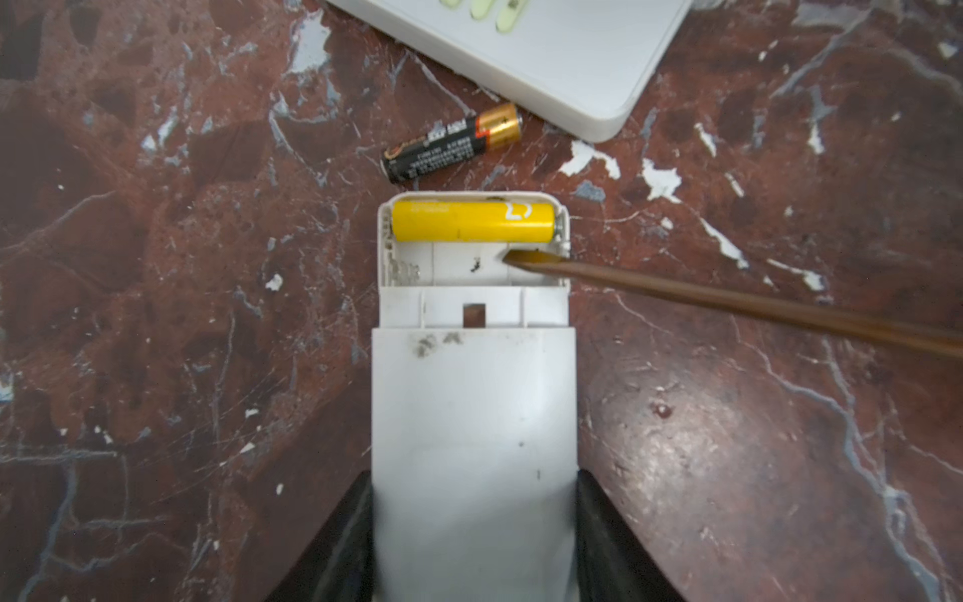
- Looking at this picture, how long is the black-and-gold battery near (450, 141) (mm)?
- Approximately 43 mm.
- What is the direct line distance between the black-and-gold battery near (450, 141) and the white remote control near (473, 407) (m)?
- About 0.070 m, straight-line.
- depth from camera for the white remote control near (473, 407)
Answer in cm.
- Maybe 8.4 cm.
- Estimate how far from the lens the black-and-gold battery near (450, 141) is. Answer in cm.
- The black-and-gold battery near (450, 141) sits about 9.8 cm away.
